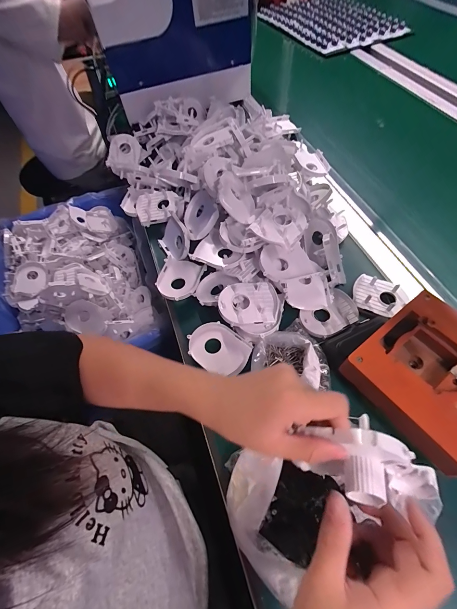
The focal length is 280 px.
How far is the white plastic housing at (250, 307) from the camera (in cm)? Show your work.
Edge pixels: (218, 309), (283, 309)
Real size ≈ 9.4 cm
Apparent size = 283 - 218 = 65 px
Depth = focal length * real size / apparent size = 280 * 9.4 / 65 = 40.5 cm
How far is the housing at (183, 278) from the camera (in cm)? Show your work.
Edge pixels: (187, 260), (168, 299)
Real size ≈ 7.1 cm
Apparent size = sqrt((187 - 168)^2 + (299 - 260)^2) = 43 px
Depth = focal length * real size / apparent size = 280 * 7.1 / 43 = 46.2 cm
